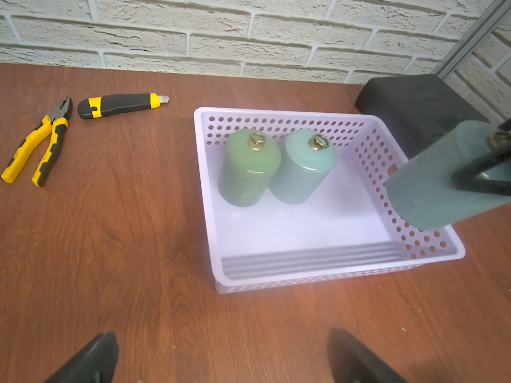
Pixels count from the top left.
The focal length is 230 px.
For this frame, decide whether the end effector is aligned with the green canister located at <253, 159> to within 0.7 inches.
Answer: no
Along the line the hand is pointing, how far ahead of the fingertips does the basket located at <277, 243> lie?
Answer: about 9.0 inches
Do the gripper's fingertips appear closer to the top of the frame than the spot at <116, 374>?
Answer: yes
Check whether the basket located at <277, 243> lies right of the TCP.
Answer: yes
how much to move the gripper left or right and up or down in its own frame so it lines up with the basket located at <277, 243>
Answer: right by 3.2 inches, then down by 4.6 inches
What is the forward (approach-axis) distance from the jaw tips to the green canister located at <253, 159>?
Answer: about 9.4 inches
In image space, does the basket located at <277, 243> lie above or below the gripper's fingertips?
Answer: above
